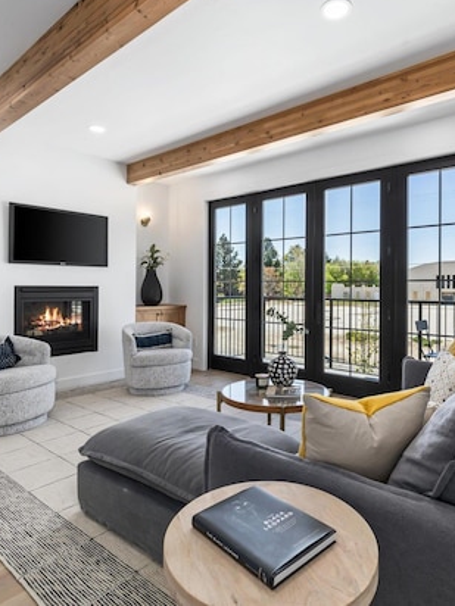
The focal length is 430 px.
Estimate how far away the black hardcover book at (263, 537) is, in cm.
94.9
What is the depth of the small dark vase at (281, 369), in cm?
317.2
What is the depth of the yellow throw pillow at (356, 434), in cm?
129.3
